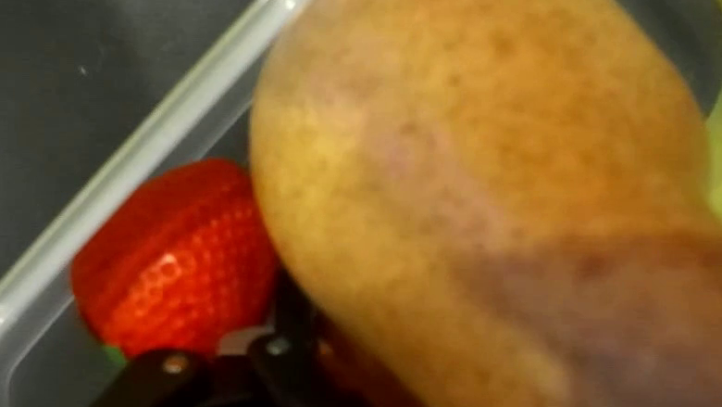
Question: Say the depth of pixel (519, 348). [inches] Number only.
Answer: 3.8

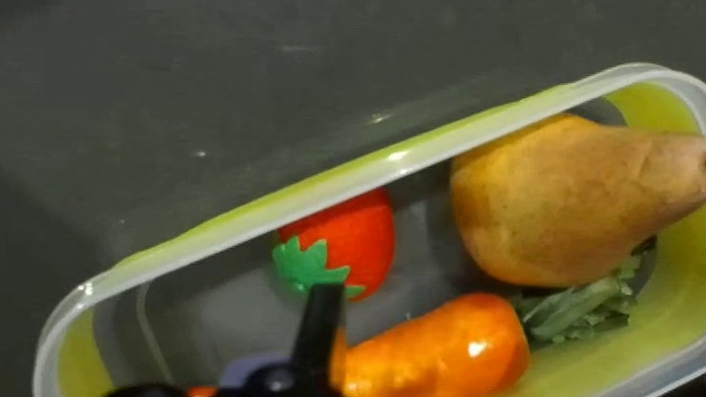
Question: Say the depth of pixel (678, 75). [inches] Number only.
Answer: 9.0

